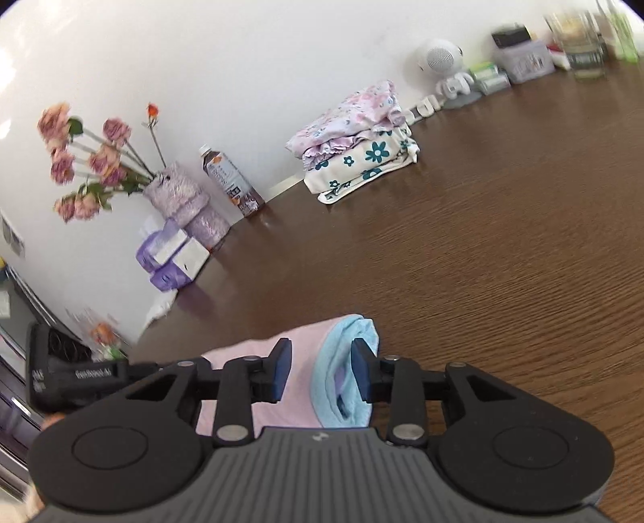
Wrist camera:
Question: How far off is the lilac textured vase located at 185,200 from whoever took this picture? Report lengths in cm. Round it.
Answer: 68 centimeters.

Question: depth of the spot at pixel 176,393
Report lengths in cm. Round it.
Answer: 7 centimeters.

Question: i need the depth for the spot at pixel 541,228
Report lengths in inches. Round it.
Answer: 7 inches.

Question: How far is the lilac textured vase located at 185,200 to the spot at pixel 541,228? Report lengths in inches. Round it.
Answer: 28 inches.

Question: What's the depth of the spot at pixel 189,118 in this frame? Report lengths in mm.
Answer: 617 millimeters.

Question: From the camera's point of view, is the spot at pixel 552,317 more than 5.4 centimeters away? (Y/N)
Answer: Y.

